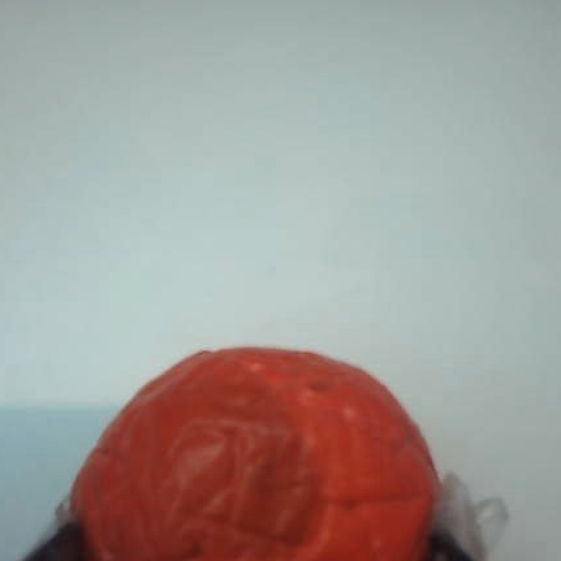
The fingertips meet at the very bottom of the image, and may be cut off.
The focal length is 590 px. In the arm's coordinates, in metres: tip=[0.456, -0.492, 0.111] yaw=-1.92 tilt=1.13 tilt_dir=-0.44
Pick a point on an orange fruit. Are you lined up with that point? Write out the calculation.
Orange fruit: at (254, 488)
Spot straight below the gripper: (250, 550)
Error right in the image ≈ -0.002 m
Error up in the image ≈ 0.003 m
Image right, in the arm's axes = (cos(yaw), sin(yaw)) = (cos(-1.92), sin(-1.92)) = (-0.342, -0.940)
Image up, in the arm's axes = (-sin(yaw), cos(yaw)) = (0.940, -0.342)
Move = error right · image right + error up · image up = -0.002 · (-0.342, -0.940) + 0.003 · (0.940, -0.342) = (0.004, 0.001) m
Target = tip + move = (0.456, -0.492) + (0.004, 0.001) = (0.460, -0.491) m
Distance to move = √(0.004² + 0.001²) = 0.004 m
Lined up (within 0.02 m)? 0.004 < 0.02, so yes
